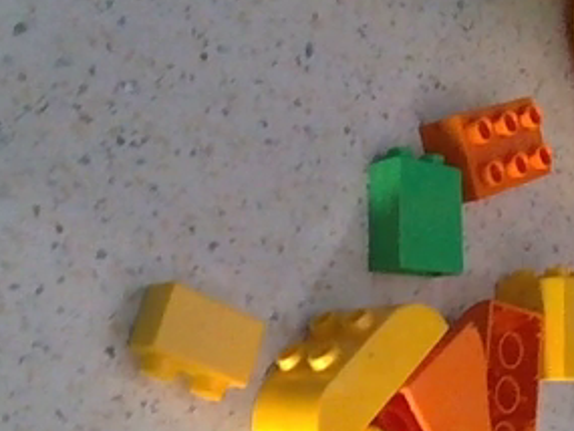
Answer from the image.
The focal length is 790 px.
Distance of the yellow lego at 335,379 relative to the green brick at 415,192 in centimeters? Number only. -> 8.0
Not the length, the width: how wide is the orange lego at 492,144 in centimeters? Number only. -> 3.2
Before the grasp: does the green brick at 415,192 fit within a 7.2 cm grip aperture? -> Yes.
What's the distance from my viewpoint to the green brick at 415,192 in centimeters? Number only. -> 26.7
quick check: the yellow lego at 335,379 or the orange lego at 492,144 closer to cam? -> yellow lego
